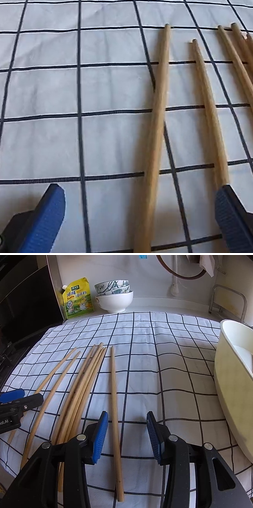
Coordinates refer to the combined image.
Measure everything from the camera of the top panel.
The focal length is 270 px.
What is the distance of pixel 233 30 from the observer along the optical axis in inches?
8.16

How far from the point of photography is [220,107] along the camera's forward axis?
16.6 centimetres

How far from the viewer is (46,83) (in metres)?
0.17

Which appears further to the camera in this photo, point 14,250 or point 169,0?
point 169,0

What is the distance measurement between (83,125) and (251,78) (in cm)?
12.3

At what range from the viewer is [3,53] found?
17.8 cm

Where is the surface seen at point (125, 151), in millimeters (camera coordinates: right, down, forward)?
(0, 14, 147)

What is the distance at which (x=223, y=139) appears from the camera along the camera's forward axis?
6.05 inches

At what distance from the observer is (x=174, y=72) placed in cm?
18.0

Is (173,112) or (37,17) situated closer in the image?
(173,112)

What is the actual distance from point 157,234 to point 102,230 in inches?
1.04

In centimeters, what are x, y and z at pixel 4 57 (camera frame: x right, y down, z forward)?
(-8.7, -4.8, 17.6)

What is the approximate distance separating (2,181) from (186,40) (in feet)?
0.53

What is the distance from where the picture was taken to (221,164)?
143 mm

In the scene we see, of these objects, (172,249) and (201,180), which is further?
(201,180)

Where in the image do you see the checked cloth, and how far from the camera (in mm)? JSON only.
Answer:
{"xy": [52, 87], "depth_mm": 166}

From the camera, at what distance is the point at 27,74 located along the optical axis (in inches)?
6.71

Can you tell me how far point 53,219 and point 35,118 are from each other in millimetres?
70
